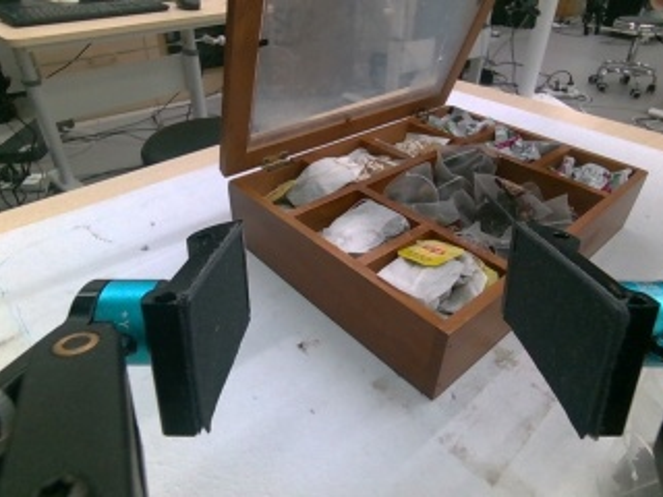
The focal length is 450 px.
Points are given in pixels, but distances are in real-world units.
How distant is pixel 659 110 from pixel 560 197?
9.546 feet

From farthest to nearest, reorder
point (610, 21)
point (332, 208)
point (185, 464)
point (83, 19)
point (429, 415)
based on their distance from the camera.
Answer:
point (610, 21) → point (83, 19) → point (332, 208) → point (429, 415) → point (185, 464)

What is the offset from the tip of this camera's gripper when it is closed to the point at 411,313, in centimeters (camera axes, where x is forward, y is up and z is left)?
(10.5, -2.5, -2.7)

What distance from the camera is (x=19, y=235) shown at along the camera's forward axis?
1.152 feet

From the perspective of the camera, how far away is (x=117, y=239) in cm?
34.8

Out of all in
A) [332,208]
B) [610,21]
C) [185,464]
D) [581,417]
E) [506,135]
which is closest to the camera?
[581,417]

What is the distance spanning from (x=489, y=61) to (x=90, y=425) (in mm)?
3540

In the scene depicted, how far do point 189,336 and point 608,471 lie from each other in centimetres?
21.8

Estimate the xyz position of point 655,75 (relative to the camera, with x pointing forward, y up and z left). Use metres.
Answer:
(3.002, 1.180, -2.209)

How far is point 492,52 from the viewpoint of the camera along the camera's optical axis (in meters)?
3.224

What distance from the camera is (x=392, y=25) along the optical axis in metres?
0.333

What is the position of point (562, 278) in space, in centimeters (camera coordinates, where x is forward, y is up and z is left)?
(8.6, -0.6, -4.5)

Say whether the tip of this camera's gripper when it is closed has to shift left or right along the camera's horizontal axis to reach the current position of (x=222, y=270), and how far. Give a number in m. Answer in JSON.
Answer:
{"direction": "left", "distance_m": 0.034}

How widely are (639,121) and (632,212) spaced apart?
2588mm

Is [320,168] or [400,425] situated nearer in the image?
[400,425]

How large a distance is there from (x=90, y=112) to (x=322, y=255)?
1704mm

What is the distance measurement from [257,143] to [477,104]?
0.412 m

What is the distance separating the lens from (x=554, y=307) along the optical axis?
0.291 ft

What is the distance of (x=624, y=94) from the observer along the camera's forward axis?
286.6 cm

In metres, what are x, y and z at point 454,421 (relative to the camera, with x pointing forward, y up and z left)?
(0.225, -0.087, -0.062)

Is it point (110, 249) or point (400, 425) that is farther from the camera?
point (110, 249)

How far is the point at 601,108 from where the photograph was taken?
2.610 metres

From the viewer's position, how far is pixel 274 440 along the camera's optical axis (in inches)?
8.47

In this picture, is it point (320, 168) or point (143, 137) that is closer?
point (320, 168)

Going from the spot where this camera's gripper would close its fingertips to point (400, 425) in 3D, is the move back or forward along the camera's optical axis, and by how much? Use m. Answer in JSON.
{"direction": "forward", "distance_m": 0.110}

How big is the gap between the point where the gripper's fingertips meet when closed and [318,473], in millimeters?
133

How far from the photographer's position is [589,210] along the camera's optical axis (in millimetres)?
318
